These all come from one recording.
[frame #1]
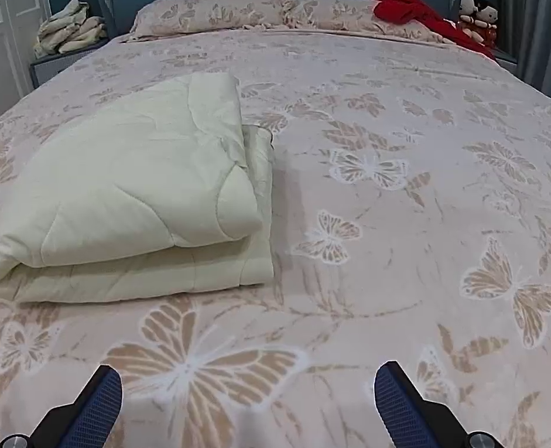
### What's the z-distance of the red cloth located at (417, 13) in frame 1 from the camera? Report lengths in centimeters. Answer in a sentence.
That's 136 cm.

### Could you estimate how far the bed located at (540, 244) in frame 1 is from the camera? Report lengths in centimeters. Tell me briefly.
36 cm from the camera.

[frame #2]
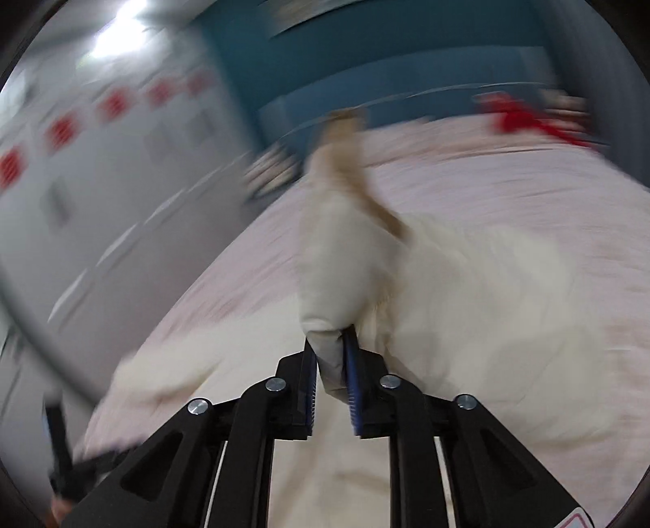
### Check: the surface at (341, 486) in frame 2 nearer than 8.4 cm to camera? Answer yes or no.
No

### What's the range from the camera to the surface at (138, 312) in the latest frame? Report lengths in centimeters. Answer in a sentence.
I'd say 108 cm.

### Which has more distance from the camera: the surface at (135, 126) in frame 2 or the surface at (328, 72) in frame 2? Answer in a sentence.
The surface at (328, 72) in frame 2 sits farther back.

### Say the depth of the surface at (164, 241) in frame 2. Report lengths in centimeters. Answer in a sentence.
It's 127 cm away.

